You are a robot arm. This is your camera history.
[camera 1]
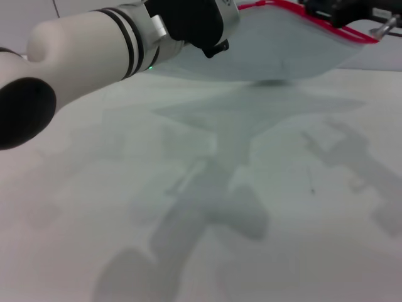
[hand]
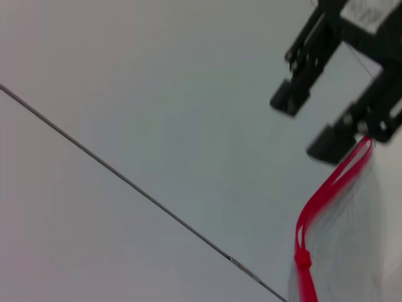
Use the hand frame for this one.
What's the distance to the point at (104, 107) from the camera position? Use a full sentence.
The distance from the camera to the point at (104, 107) is 35.4 centimeters.
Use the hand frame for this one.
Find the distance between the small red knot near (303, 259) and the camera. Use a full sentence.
The camera depth at the small red knot near (303, 259) is 45.0 centimeters.
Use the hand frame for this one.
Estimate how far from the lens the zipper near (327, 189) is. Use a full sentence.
From the lens, the zipper near (327, 189) is about 49.2 centimeters away.
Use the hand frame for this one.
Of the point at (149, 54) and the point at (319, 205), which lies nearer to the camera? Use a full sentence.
In the comparison between the point at (149, 54) and the point at (319, 205), the closer to the camera is the point at (149, 54).
